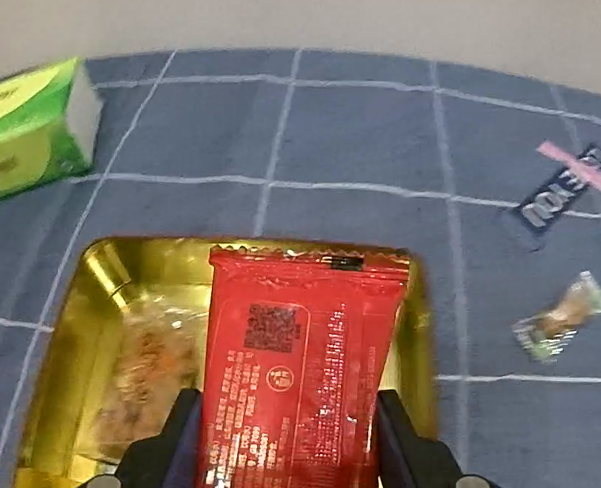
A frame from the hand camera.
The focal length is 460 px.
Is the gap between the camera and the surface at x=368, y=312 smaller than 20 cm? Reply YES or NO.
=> YES
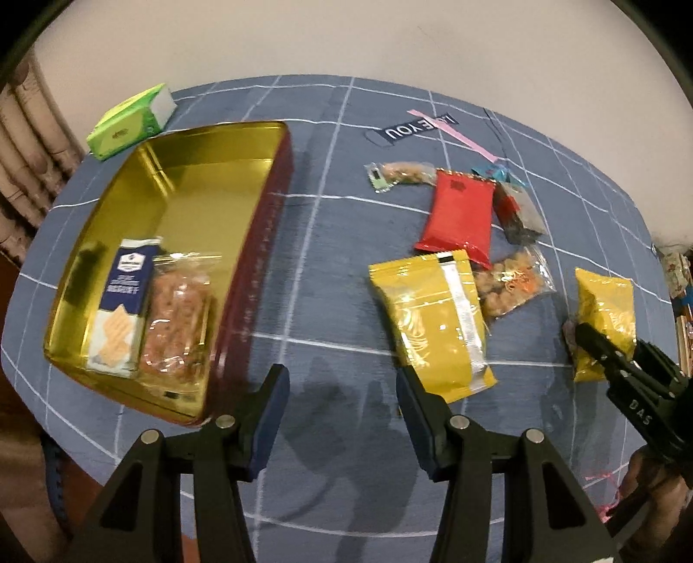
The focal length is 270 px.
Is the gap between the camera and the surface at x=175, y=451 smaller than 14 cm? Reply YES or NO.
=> YES
